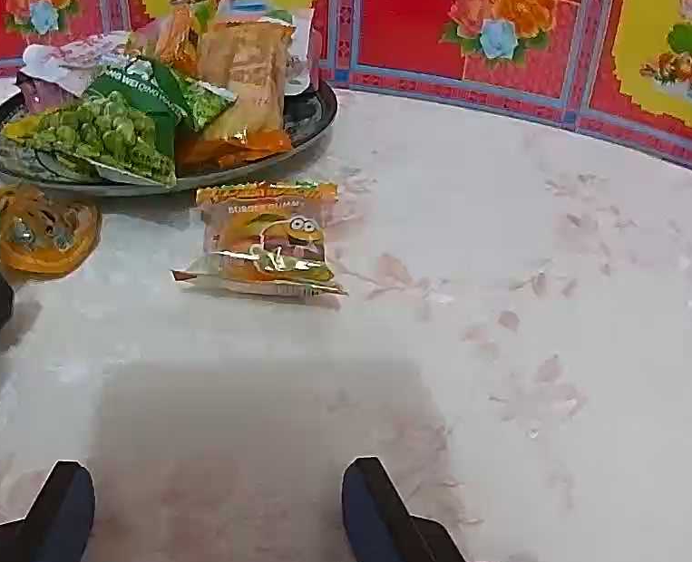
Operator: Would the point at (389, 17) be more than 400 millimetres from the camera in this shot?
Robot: no
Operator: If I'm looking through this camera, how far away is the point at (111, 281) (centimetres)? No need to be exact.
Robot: ~17 centimetres
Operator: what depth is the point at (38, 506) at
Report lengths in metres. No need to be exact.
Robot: ~0.09 metres
